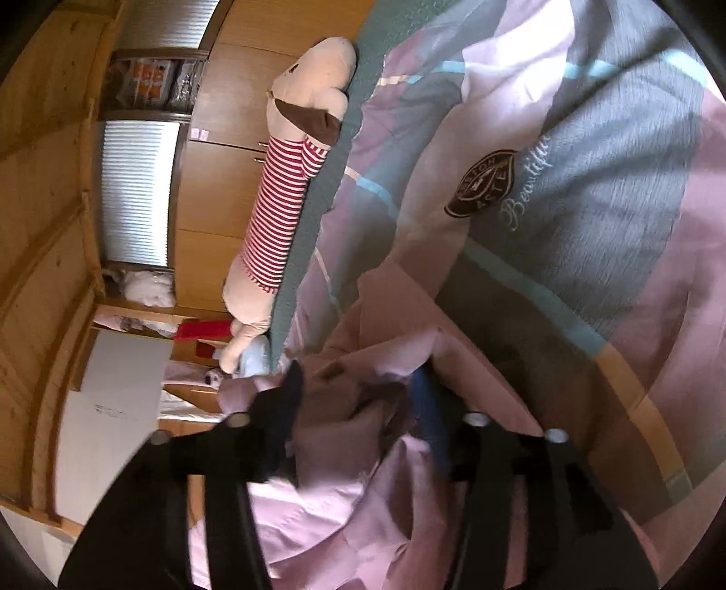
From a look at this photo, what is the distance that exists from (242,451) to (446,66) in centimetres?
35.2

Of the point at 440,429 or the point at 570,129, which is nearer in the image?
the point at 440,429

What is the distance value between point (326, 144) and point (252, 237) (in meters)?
0.439

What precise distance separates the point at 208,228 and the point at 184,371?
2.015 ft

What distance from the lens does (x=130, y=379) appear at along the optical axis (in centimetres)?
121.7

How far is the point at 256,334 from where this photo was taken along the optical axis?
1.043m

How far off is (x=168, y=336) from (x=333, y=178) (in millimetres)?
1358

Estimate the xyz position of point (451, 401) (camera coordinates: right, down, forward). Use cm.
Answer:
(3.0, 3.4, 8.2)

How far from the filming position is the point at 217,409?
3.158ft

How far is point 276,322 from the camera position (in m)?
0.960

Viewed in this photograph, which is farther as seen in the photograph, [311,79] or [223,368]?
[223,368]

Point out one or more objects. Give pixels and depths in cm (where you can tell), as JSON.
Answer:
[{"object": "dark brown badge", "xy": [481, 186]}, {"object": "long plush dog", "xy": [282, 191], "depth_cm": 76.4}]

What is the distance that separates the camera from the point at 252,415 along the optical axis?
0.075m

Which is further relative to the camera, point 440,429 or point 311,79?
point 311,79

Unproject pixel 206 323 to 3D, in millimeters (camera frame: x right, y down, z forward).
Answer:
(-747, 140, 1225)

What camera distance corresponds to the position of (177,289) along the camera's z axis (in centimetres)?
116.5

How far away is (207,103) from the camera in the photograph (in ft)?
2.294

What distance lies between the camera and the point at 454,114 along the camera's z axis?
0.203 metres
